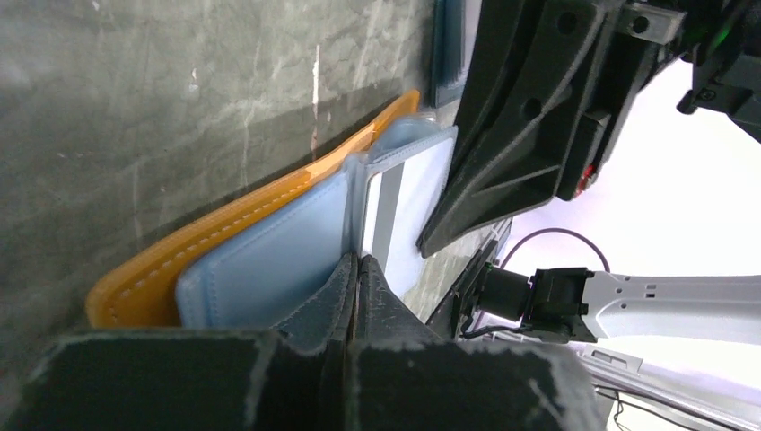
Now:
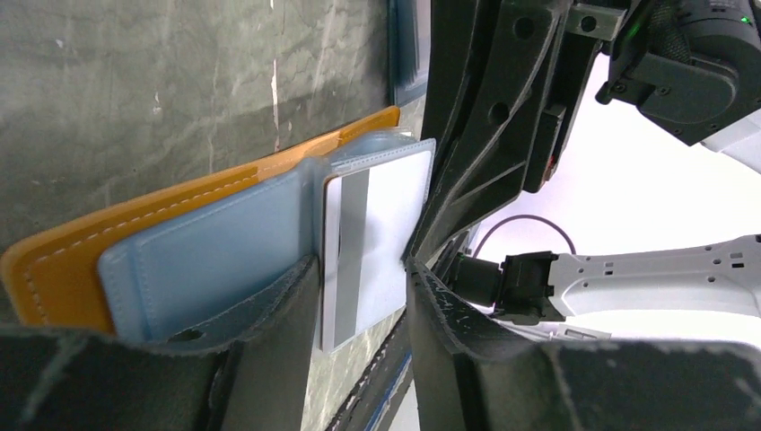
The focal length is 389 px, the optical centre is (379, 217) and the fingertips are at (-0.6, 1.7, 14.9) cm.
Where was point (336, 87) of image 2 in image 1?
[377, 80]
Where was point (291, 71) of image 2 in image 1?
[334, 58]
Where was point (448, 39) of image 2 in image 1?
[492, 29]
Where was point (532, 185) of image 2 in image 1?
[566, 193]
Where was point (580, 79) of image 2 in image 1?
[628, 84]
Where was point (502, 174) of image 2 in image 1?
[531, 174]
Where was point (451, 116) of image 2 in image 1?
[484, 108]
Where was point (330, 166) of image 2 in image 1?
[372, 163]
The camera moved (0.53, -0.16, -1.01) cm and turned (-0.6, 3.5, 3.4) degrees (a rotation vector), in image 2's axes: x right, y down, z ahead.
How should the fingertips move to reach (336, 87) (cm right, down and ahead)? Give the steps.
Same point in image 1: (377, 80)
Lens distortion: small
With the camera's turn undone = (377, 80) rotated by (0.6, -3.5, -3.4) degrees = (345, 76)
Parallax in y = 76 - 87 = -11 px
Pixels from centre = 76 - 217 = -141 px
Depth = (focal length * move down - pixels from centre * move ahead) / parallax = (389 * (-0.16) - (-141) * (-1.01)) / (-11) = (-62.24 - 142.41) / (-11) = -204.65 / (-11) = 18.6 cm
Right of the camera = (x - centre x) * depth / focal length = (336 - 379) * 18.6 / 389 = -2.1 cm
Down from the camera = (y - centre y) * depth / focal length = (87 - 217) * 18.6 / 389 = -6.2 cm
Offset = (right, down, depth) - fingertips = (-2.1, -6.2, 18.6) - (-0.6, 1.7, 14.9) = (-1.5, -7.9, 3.7) cm
Between the fingers? no
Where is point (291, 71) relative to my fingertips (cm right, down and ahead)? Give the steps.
Same point in image 1: (334, 58)
Lens distortion: small
With the camera's turn undone = (334, 58) rotated by (0.6, -3.5, -3.4) degrees = (300, 55)
Parallax in y = 55 - 71 = -16 px
Pixels from centre = 55 - 217 = -162 px
Depth = (focal length * move down - pixels from centre * move ahead) / parallax = (389 * (-0.16) - (-162) * (-1.01)) / (-16) = (-62.24 - 163.62) / (-16) = -225.86 / (-16) = 14.1 cm
Right of the camera = (x - centre x) * depth / focal length = (291 - 379) * 14.1 / 389 = -3.2 cm
Down from the camera = (y - centre y) * depth / focal length = (71 - 217) * 14.1 / 389 = -5.3 cm
Offset = (right, down, depth) - fingertips = (-3.2, -5.3, 14.1) - (-0.6, 1.7, 14.9) = (-2.6, -7.0, -0.8) cm
Between the fingers? no
